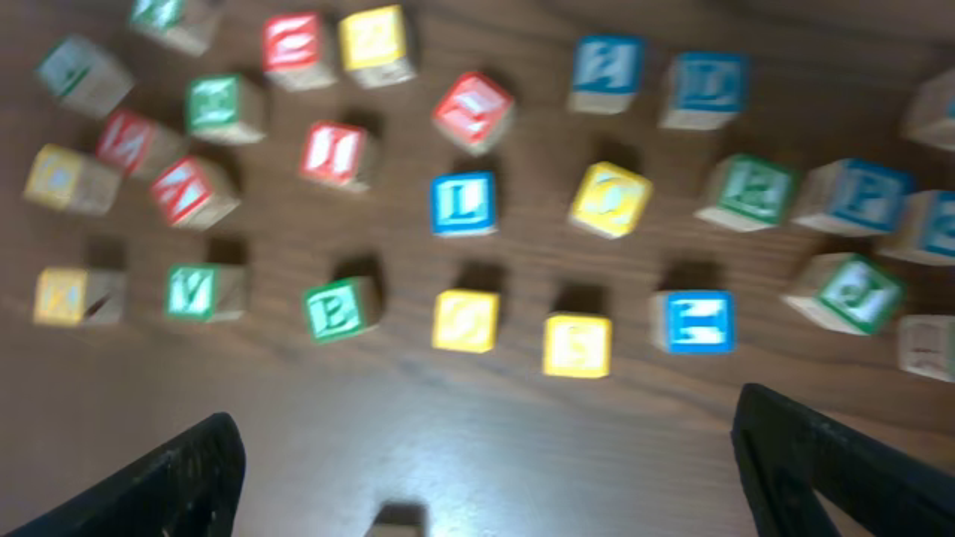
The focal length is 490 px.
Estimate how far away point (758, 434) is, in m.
0.083
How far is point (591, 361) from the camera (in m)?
0.248
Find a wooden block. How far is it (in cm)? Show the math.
Pixel: (87, 81)
Opposite edges: (60, 101), (107, 54)
Size in the image = sqrt((107 - 60)^2 + (101 - 54)^2) = 66 px
Actual size: about 4.1 cm
Depth = focal length * actual size / size in the image = 490 * 4.1 / 66 = 30.4 cm
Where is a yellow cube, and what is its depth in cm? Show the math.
Pixel: (578, 333)
Opposite edges: (544, 343), (610, 348)
Size in the image = sqrt((610 - 544)^2 + (348 - 343)^2) = 66 px
Actual size: about 3.3 cm
Depth = focal length * actual size / size in the image = 490 * 3.3 / 66 = 24.5 cm
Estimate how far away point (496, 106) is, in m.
0.258
